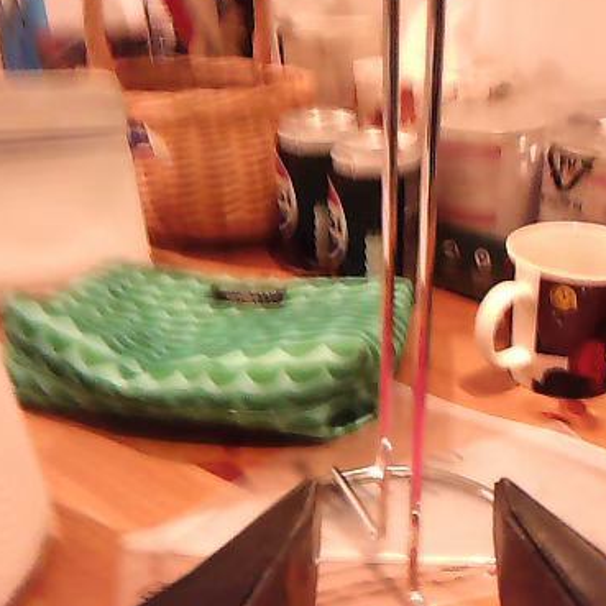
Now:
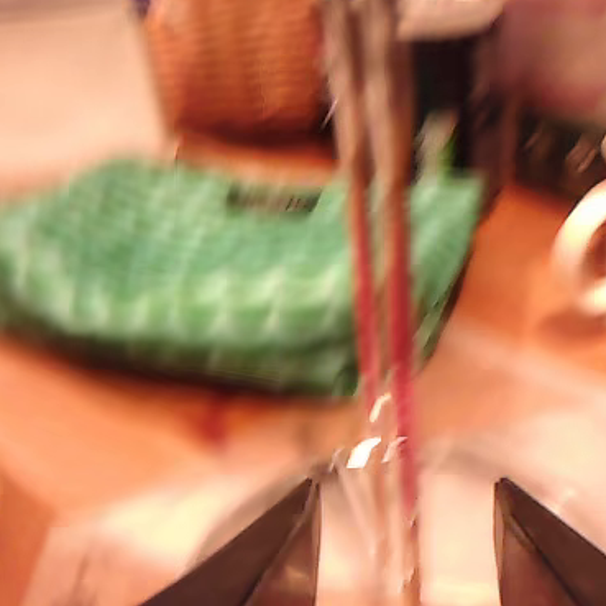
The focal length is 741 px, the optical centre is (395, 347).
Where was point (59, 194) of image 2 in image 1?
[80, 293]
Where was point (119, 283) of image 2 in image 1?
[150, 358]
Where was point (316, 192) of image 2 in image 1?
[280, 290]
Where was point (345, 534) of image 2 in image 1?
[347, 525]
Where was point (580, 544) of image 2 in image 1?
on the gripper
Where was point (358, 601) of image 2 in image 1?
[364, 565]
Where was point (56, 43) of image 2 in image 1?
[65, 178]
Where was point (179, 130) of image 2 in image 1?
[151, 244]
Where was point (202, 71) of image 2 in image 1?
[177, 198]
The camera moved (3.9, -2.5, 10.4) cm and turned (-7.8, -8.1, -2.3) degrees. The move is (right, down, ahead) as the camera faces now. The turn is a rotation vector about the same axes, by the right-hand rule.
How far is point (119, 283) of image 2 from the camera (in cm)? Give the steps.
Match in image 1: (150, 358)
Lens distortion: small
With the camera's turn undone = (150, 358) rotated by (7.8, 8.1, 2.3) degrees = (262, 250)
Parallax in x = 262 − 119 = 143 px
Pixels from centre = 262 − 395 = -133 px
Depth = (focal length × move right − pixels from centre × move ahead) / parallax = (741 × 3.9 − (-133) × 10.4) / 143 = (2889.9 − (-1383.2)) / 143 = 4273.1 / 143 = 29.9 cm
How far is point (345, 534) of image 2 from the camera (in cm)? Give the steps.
Match in image 1: (347, 525)
Lens distortion: small
With the camera's turn undone = (347, 525) rotated by (7.8, 8.1, 2.3) degrees = (447, 421)
Parallax in y = 421 − 534 = -113 px
Pixels from centre = 421 − 347 = 74 px
Depth = (focal length × move down − pixels from centre × move ahead) / parallax = (741 × (-2.5) − 74 × 10.4) / (-113) = (-1852.5 − 769.6) / (-113) = -2622.1 / (-113) = 23.2 cm
